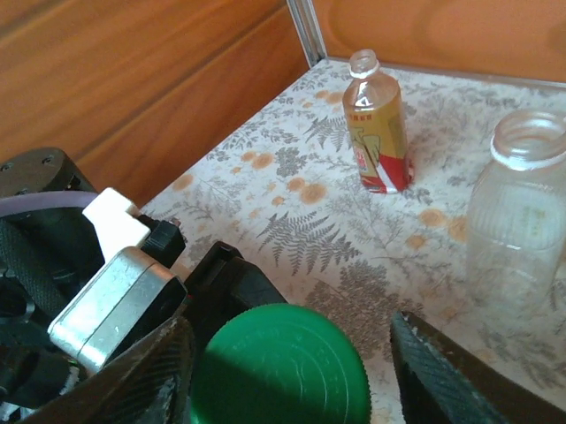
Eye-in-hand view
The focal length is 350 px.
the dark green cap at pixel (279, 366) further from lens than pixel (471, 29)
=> No.
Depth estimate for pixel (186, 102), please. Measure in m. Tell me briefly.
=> The depth of pixel (186, 102) is 0.717m.
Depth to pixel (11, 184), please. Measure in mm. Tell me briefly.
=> Relative to the camera, pixel (11, 184) sits at a depth of 175mm.
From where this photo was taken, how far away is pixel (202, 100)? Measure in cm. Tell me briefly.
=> In this image, the depth of pixel (202, 100) is roughly 73.8cm.
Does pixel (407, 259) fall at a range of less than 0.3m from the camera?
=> No.
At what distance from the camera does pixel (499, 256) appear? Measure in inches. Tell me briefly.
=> Measured from the camera, pixel (499, 256) is 9.9in away.
